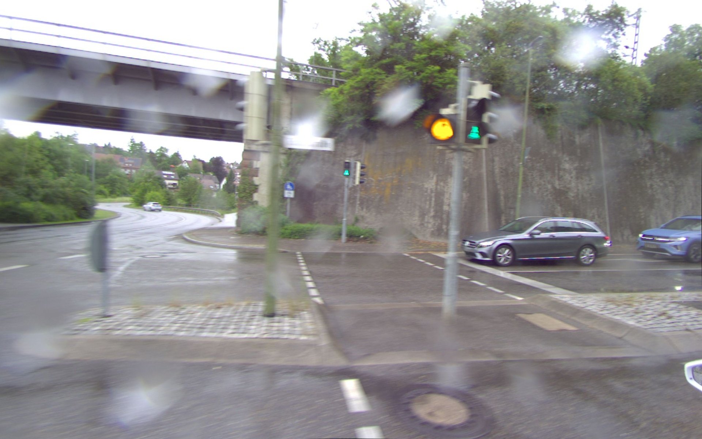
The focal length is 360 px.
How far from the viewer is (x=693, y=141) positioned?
1801 centimetres

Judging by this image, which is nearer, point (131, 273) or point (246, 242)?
point (131, 273)

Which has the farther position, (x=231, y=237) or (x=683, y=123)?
(x=683, y=123)

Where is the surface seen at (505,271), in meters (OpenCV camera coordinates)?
(3.85, 1.22, 9.15)

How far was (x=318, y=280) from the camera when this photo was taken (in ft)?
25.0

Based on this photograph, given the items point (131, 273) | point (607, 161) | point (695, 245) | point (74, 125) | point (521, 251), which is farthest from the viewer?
point (74, 125)

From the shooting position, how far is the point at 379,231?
620 inches

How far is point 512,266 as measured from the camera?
34.0 ft

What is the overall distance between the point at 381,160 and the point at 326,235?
4.29 m

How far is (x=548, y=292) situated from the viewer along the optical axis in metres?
6.15

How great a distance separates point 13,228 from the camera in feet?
75.3

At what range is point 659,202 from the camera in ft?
55.9

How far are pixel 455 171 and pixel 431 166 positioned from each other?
11489 mm

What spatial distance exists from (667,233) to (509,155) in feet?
19.9

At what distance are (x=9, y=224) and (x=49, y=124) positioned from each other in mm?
6873

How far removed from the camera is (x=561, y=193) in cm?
1586

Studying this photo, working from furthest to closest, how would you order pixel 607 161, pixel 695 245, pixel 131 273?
pixel 607 161 → pixel 695 245 → pixel 131 273

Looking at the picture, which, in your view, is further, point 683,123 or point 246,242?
point 683,123

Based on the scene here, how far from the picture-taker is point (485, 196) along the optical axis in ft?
49.1

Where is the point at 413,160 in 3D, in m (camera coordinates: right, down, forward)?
(2.68, -2.65, 16.20)

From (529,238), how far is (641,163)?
10.9 m

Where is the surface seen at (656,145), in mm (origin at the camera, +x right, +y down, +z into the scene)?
(14680, -3587, 17477)

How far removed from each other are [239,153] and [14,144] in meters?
28.2
